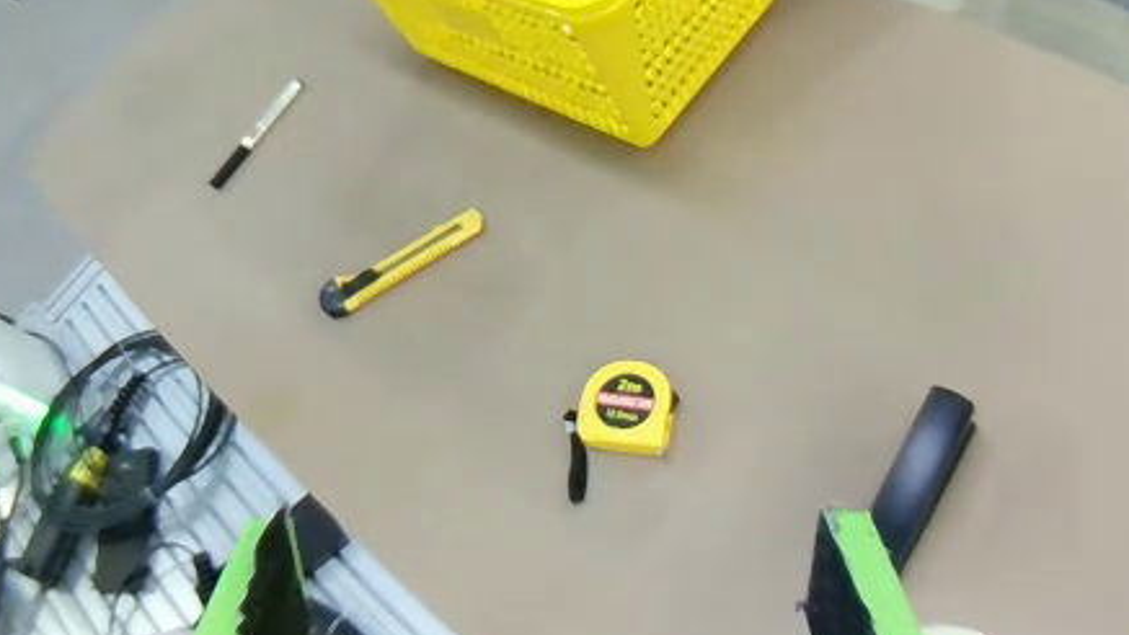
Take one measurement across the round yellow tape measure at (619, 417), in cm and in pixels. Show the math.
Actual size ≈ 7.6 cm
Opposite edges: (572, 445), (672, 387)
Apparent size = √((672 - 572)² + (445 - 387)²) = 116 px
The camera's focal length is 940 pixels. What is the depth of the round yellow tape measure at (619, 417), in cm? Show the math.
Depth = focal length · actual size / apparent size = 940 · 7.6 / 116 = 61.6 cm
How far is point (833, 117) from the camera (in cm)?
68.4
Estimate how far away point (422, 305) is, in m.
0.705
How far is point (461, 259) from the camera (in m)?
0.719
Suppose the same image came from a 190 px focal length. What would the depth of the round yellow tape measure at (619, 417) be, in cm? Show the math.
Depth = focal length · actual size / apparent size = 190 · 7.6 / 116 = 12.4 cm
